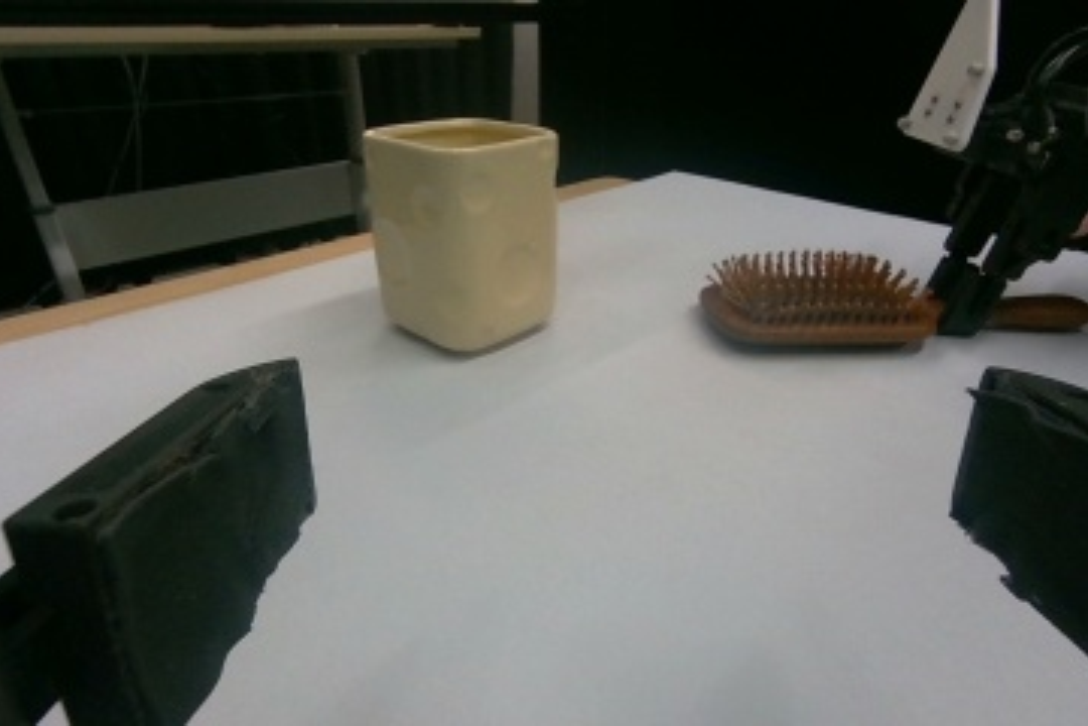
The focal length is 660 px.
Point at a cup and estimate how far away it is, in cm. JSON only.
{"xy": [460, 189], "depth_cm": 30.8}
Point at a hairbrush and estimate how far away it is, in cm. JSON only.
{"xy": [781, 297], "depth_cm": 38.0}
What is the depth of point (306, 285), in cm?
44.2
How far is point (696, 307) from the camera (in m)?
0.426
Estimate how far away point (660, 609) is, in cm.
21.0
